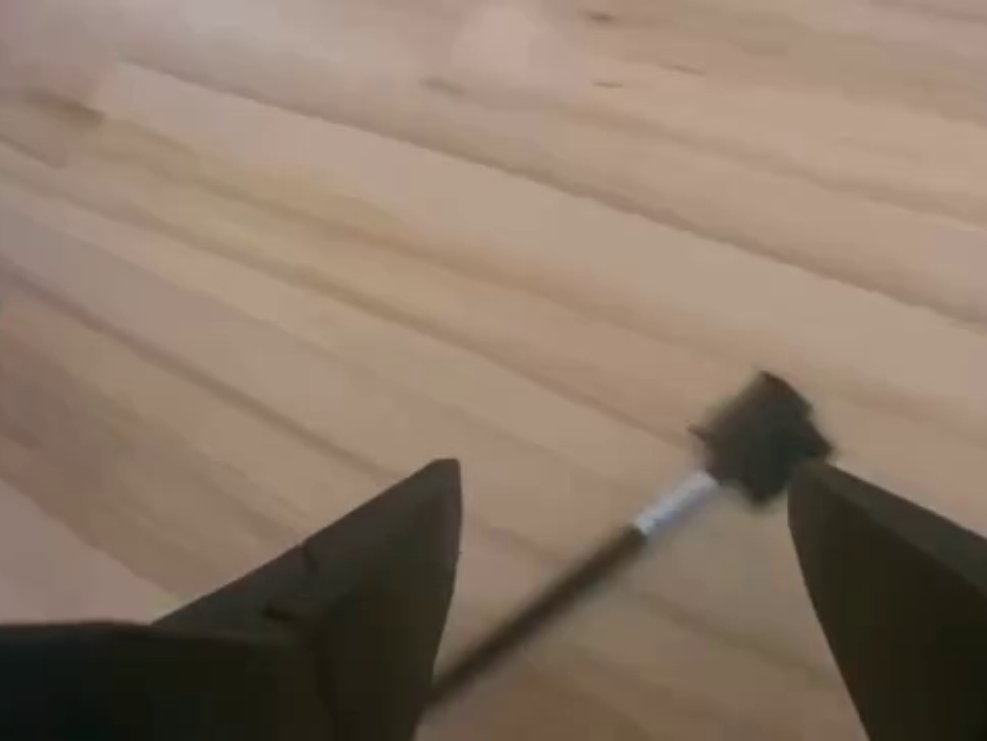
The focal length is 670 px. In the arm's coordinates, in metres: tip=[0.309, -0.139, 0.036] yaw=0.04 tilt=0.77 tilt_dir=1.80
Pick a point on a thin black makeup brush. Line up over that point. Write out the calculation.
Thin black makeup brush: pixel (726, 464)
Going straight down, the gripper lands at: (654, 535)
Offset right in the image: about 0.018 m
Offset up in the image: about 0.015 m
Image right, in the arm's axes = (cos(yaw), sin(yaw)) = (cos(0.04), sin(0.04)) = (0.999, 0.040)
Image up, in the arm's axes = (-sin(yaw), cos(yaw)) = (-0.040, 0.999)
Move = offset right * image right + offset up * image up = 0.018 * (0.999, 0.040) + 0.015 * (-0.040, 0.999) = (0.017, 0.016) m
Goal = tip + move = (0.309, -0.139) + (0.017, 0.016) = (0.326, -0.123) m
Length of the move = sqrt(0.017^2 + 0.016^2) = 0.023 m
Lined up before the move (within 0.02 m)? 0.023 >= 0.02, so no
